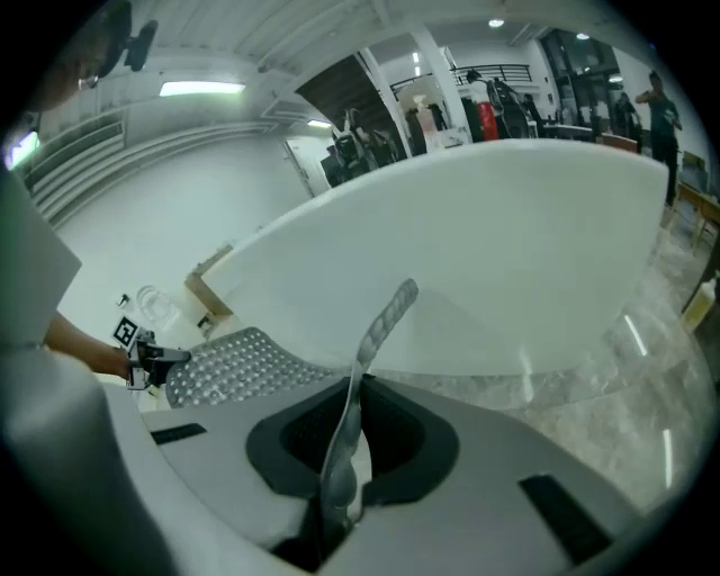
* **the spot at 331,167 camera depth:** 2.74m
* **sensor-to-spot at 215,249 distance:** 2.23m
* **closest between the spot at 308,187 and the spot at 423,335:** The spot at 423,335
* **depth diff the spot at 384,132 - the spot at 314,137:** -2.04m
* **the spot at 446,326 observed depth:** 0.43m
